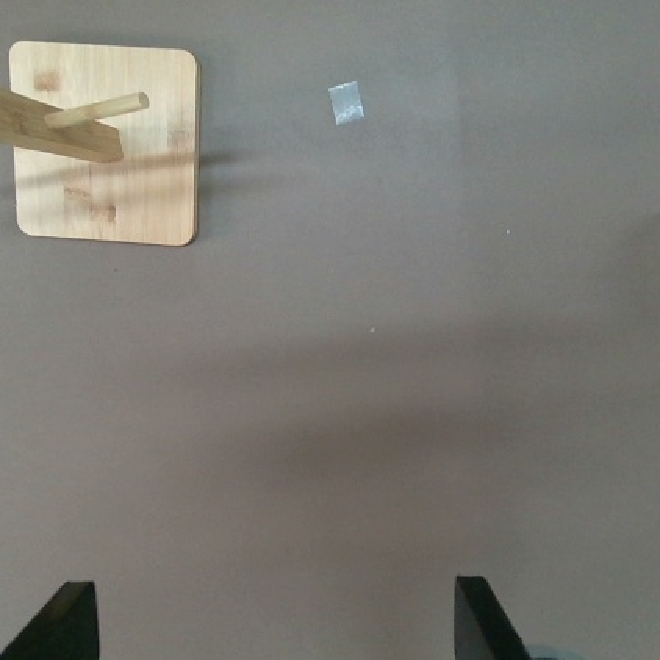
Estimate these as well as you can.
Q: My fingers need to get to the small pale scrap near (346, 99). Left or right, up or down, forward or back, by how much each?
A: 3.4 cm right, then 25.1 cm up, then 36.2 cm forward
